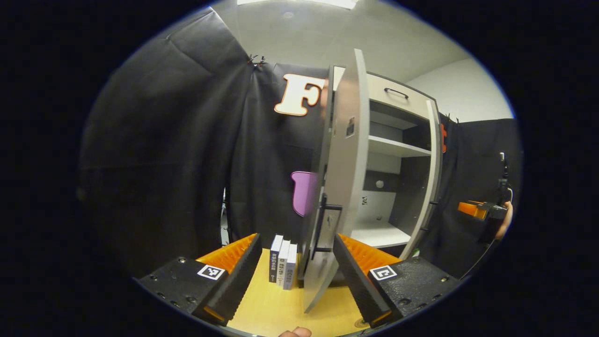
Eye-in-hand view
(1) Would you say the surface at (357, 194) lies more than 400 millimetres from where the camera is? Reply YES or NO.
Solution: NO
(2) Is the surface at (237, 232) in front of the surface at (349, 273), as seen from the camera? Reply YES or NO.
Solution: NO
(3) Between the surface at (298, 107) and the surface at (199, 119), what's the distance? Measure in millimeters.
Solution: 494 millimetres
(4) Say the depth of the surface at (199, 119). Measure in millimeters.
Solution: 388 millimetres
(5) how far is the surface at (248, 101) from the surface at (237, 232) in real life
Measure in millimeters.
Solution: 817 millimetres
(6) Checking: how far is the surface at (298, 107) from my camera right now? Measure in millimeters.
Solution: 713 millimetres
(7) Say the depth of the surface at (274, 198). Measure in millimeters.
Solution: 785 millimetres
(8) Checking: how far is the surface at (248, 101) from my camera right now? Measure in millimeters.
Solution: 697 millimetres
